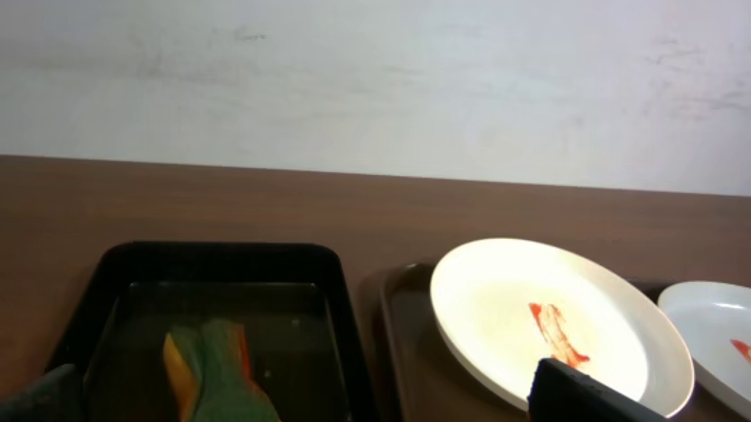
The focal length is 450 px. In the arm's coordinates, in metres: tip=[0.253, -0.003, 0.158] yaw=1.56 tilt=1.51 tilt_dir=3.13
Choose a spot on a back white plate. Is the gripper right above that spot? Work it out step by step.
Back white plate: at (557, 321)
Spot straight below the gripper: below the picture
Error right in the picture ≈ 0.216 m
Error up in the picture ≈ 0.217 m
Picture right, in the arm's axes = (cos(yaw), sin(yaw)) = (cos(1.56), sin(1.56)) = (0.011, 1.000)
Picture up, in the arm's axes = (-sin(yaw), cos(yaw)) = (-1.000, 0.011)
Move = error right × picture right + error up × picture up = 0.216 × (0.011, 1.000) + 0.217 × (-1.000, 0.011) = (-0.215, 0.218) m
New position = tip + move = (0.253, -0.003) + (-0.215, 0.218) = (0.038, 0.215) m
Distance to move = √((-0.215)² + 0.218²) = 0.306 m
Lined up (within 0.02 m)? 0.306 ≥ 0.02, so no
